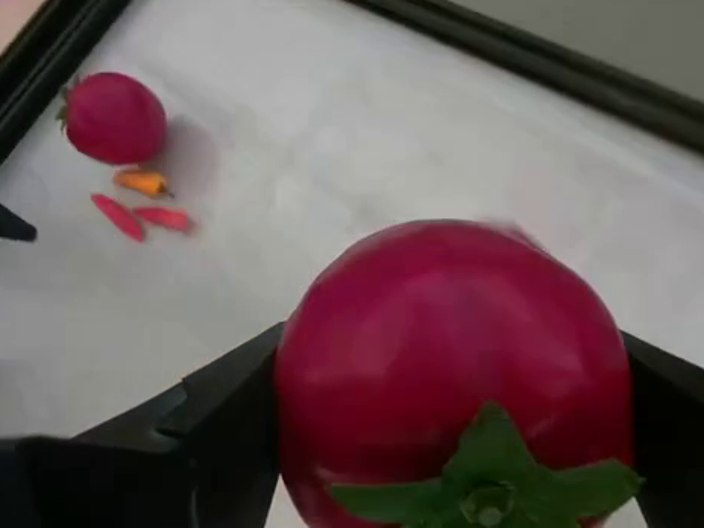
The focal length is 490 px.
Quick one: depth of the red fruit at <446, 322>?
Approximately 7.5 cm.
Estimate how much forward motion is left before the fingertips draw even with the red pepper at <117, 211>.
Approximately 26.4 cm.
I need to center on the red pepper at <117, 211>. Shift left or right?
Left.
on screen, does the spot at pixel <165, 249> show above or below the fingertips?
Above.
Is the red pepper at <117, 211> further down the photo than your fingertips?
No.
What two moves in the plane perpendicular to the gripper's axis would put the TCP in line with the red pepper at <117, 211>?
23.2 cm to the left, then 4.3 cm down.
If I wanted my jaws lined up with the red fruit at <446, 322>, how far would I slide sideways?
0.4 cm to the left.
